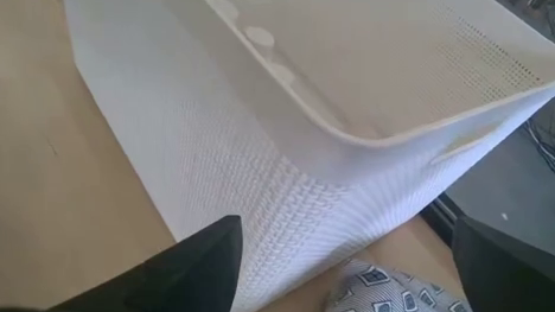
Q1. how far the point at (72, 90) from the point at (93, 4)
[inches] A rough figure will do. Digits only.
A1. 5

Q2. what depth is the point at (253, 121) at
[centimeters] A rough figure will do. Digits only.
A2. 17

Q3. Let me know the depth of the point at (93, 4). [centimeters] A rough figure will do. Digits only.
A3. 31

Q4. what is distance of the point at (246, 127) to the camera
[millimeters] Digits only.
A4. 177

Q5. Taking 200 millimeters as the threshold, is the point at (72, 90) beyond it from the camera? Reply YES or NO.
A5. YES

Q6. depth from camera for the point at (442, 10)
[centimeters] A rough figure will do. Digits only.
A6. 38

